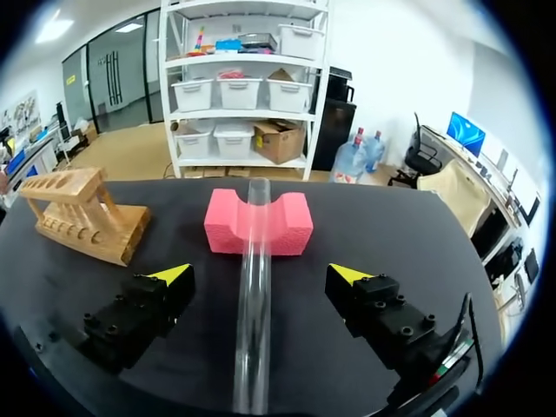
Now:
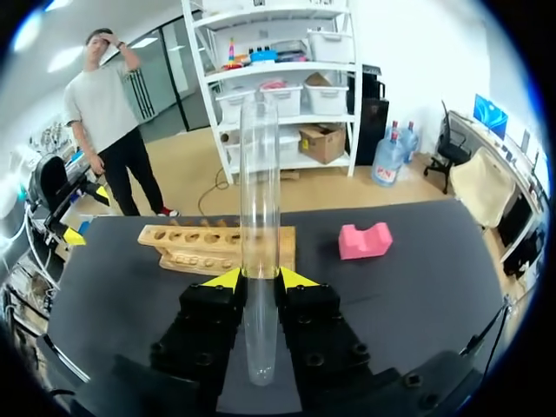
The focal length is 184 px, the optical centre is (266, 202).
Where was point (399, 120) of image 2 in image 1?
[365, 127]
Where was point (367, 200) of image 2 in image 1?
hidden
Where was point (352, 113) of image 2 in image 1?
[313, 112]
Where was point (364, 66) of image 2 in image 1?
[334, 68]
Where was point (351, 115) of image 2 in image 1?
[312, 114]
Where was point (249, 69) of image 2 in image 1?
[211, 57]
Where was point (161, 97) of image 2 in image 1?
[130, 85]
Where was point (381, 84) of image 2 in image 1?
[350, 88]
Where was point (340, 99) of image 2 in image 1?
[301, 95]
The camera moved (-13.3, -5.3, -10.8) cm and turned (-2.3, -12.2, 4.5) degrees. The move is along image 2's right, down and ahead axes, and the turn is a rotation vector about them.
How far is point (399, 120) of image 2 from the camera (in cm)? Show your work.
In image 1: (365, 127)
Lens distortion: too large to triangulate
Depth: about 156.4 cm
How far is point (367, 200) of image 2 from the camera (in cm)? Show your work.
In image 1: hidden, so can't triangulate
Depth: about 134.2 cm
